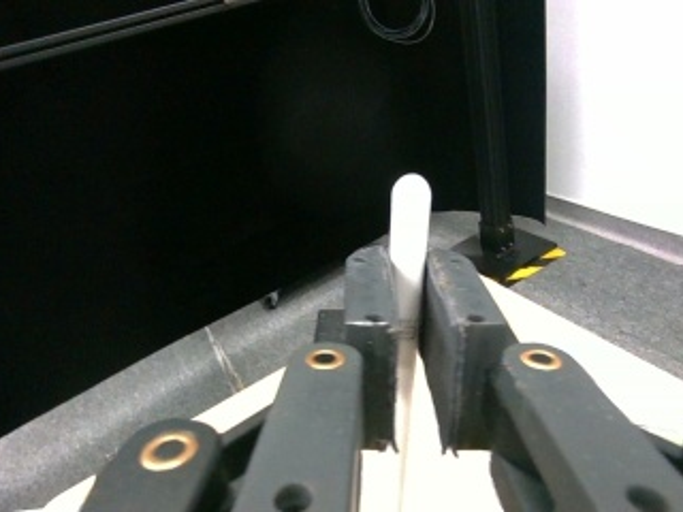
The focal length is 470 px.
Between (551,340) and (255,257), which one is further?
(255,257)

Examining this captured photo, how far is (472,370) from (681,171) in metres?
1.613

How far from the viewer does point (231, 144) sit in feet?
4.413

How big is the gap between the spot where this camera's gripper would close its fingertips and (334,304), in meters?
1.563

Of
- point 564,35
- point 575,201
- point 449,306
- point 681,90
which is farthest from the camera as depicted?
point 575,201

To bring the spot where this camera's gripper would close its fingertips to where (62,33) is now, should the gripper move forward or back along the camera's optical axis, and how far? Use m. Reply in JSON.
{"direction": "forward", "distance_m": 0.931}

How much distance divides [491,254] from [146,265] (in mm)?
1165

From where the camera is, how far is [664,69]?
4.061 ft

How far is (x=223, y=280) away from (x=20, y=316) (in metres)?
0.544

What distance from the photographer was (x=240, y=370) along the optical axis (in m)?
1.472

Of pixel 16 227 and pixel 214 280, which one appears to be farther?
pixel 214 280

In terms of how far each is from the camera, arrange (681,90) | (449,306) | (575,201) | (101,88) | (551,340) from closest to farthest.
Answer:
1. (449,306)
2. (551,340)
3. (101,88)
4. (681,90)
5. (575,201)

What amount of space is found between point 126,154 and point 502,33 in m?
1.089

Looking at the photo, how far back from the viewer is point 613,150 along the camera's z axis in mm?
1495

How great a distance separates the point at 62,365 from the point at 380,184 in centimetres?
113.5

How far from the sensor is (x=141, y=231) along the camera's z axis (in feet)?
4.335

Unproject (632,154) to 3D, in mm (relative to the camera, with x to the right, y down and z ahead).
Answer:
(938, -327, 1440)

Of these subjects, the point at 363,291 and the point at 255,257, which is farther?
the point at 255,257

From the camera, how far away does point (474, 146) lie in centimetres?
152.6

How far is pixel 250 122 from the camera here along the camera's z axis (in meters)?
1.346

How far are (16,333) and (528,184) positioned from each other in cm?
157.3

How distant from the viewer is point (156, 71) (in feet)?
3.828

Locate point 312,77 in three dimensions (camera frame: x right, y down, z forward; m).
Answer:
(-0.084, -0.526, 1.370)

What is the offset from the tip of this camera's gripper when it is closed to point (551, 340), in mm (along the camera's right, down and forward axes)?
(224, 89, 401)

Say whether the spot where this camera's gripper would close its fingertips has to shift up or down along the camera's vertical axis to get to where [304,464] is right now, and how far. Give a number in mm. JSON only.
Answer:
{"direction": "down", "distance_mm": 16}

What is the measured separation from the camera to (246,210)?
4.796ft

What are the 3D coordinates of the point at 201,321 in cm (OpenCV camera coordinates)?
(-46.1, 21.6, 156.1)
